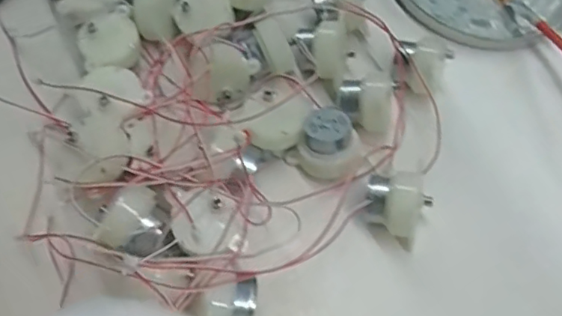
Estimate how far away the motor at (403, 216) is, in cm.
27.6
